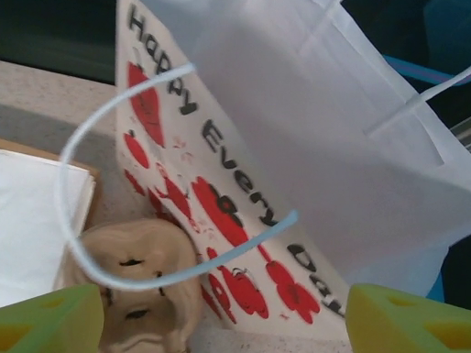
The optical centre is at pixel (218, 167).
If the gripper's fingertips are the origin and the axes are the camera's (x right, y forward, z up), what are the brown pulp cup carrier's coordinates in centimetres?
(-5.8, 19.6, -9.4)

